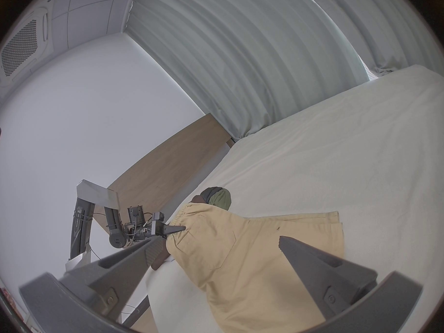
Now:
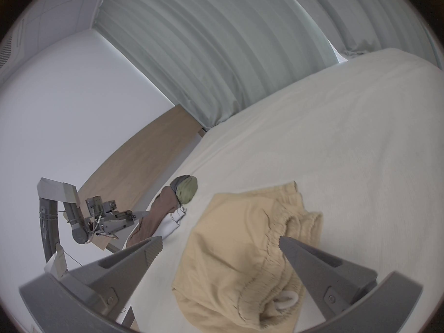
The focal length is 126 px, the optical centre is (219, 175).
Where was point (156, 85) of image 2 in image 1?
[188, 93]
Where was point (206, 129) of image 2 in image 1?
[234, 140]
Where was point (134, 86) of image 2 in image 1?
[166, 93]
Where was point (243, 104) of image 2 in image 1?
[273, 117]
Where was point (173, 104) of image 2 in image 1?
[204, 113]
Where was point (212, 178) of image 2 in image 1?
[247, 194]
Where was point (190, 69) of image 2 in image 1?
[222, 79]
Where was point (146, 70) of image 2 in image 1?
[179, 78]
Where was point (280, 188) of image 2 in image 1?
[323, 216]
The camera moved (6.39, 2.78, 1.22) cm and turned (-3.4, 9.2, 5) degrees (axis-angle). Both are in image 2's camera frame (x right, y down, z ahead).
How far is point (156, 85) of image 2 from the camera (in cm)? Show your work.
Same point in image 1: (188, 93)
Lens distortion: too large to triangulate
Depth by eye: about 115.1 cm
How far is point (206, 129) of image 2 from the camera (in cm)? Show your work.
Same point in image 1: (234, 140)
Lens distortion: small
With the camera's turn undone = (234, 140) rotated by (3.4, -9.2, -5) degrees = (210, 132)
Shift in x = 210 - 206 = 4 px, too small to triangulate
Depth by eye: about 142.8 cm
